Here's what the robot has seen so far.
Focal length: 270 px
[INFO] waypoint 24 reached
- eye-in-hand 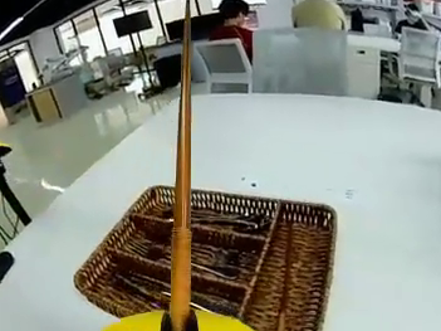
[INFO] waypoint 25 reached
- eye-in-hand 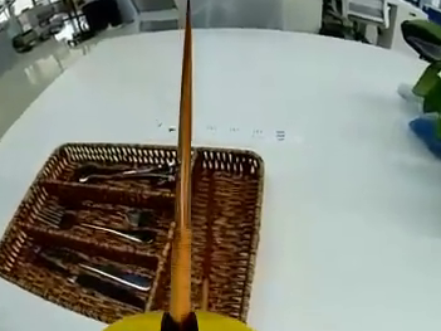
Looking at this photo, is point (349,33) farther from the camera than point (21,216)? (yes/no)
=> Yes
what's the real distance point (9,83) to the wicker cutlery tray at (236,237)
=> 431.0 centimetres
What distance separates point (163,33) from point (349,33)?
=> 268.7 centimetres
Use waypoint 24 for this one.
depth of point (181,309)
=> 10.0 centimetres
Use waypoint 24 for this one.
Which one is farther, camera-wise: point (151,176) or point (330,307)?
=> Point (151,176)
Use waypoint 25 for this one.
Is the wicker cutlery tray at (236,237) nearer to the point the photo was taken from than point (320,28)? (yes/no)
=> Yes
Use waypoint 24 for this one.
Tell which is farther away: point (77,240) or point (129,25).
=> Point (129,25)
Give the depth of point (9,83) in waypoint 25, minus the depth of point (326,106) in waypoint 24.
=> 206.6 centimetres
